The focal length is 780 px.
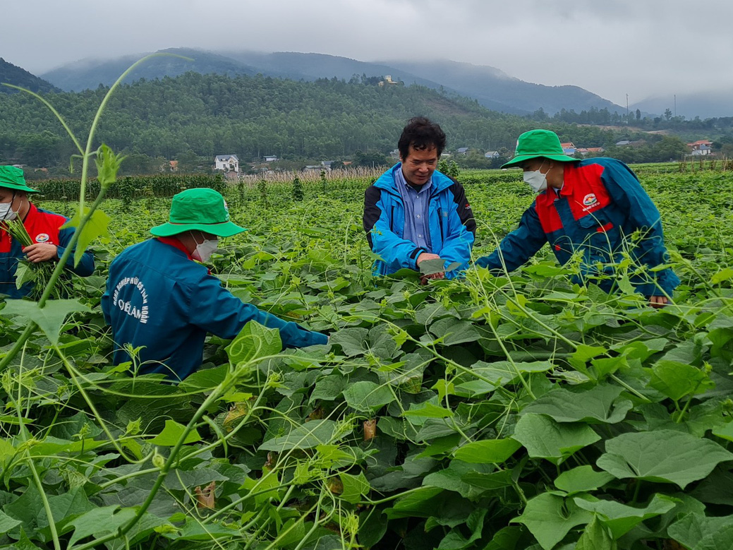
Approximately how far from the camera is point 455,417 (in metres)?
1.95

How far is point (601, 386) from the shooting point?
6.09 feet

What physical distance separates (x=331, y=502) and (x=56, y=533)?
30.5 inches

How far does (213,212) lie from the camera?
3642mm

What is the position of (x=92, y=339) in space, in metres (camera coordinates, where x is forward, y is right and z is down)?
(3.23, -1.11, 0.26)

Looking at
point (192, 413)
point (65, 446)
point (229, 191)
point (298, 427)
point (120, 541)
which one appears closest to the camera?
point (120, 541)

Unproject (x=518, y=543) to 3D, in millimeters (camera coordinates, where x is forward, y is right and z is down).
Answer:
(1682, 320, 558)

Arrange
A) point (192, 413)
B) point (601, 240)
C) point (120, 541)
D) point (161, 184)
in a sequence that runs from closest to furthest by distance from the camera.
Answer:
point (120, 541), point (192, 413), point (601, 240), point (161, 184)

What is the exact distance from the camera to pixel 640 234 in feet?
11.1

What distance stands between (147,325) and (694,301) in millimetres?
2251

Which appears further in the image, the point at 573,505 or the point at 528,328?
the point at 528,328

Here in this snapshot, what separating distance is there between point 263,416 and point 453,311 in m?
0.72

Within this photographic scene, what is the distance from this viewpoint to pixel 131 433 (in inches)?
76.2

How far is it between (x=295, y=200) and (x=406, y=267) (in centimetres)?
2434

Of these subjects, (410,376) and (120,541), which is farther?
(410,376)

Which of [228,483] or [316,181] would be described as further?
[316,181]

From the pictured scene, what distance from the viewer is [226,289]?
3457 millimetres

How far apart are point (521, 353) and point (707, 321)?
0.51 m

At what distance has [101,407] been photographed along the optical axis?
107 inches

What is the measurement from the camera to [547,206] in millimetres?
5138

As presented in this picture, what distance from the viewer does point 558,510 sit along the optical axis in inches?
61.0

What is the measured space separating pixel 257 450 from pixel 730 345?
1.33m

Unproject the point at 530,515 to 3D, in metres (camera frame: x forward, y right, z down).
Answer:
(1.53, 0.31, 0.46)
